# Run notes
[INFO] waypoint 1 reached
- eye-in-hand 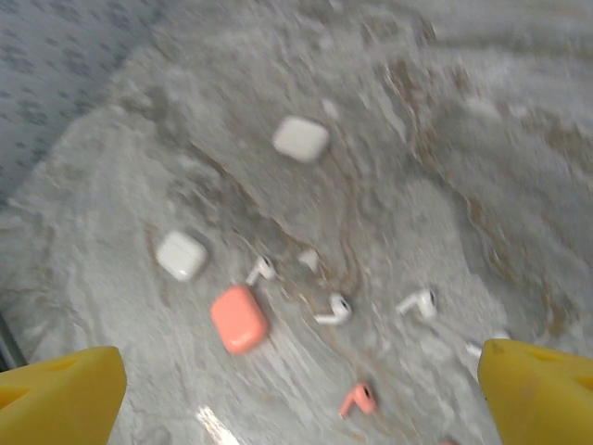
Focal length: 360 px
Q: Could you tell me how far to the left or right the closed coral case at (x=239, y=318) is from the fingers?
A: Left: 55 mm
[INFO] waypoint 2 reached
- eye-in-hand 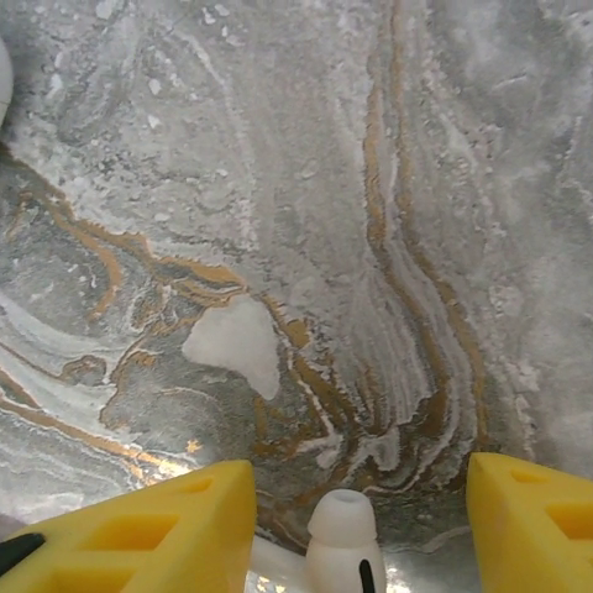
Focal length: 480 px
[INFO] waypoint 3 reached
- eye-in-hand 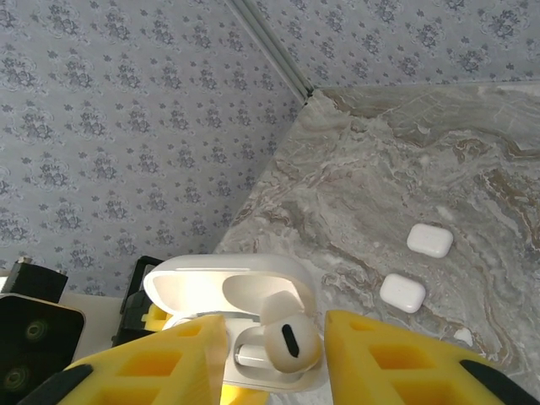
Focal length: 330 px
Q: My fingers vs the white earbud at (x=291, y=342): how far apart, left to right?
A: Right: 4 mm
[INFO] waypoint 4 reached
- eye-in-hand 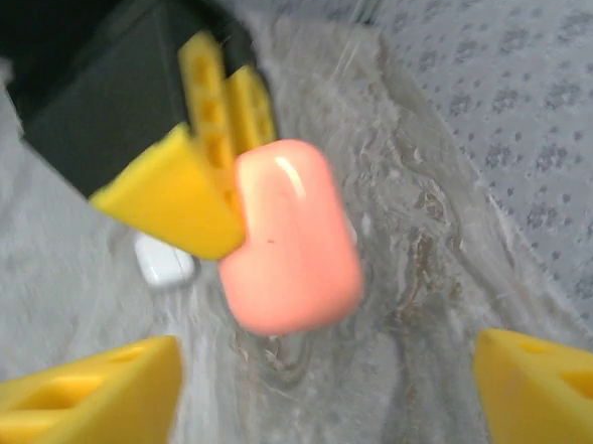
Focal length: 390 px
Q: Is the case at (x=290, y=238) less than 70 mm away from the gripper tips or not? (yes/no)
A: Yes
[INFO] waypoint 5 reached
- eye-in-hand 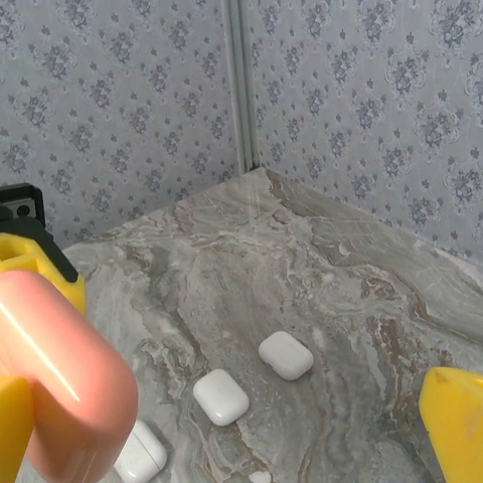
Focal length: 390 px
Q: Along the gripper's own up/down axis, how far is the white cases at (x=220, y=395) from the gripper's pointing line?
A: Down: 250 mm
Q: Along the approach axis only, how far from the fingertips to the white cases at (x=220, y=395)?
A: 227 mm
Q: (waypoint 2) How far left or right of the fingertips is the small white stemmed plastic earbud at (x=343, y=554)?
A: Left: 3 mm
